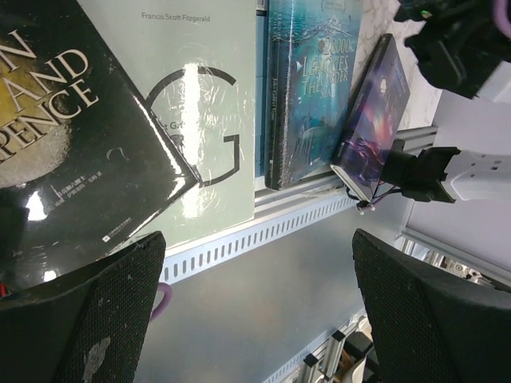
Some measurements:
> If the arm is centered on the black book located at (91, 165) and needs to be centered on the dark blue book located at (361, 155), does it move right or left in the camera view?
Right
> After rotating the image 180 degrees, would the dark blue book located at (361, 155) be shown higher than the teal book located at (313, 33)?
Yes
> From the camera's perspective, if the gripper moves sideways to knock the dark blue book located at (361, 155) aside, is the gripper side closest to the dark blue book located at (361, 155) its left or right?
Right
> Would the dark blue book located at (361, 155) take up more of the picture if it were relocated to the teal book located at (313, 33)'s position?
Yes
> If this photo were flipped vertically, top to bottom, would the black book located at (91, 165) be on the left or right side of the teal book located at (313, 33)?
Left
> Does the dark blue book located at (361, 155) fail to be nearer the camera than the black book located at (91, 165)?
Yes
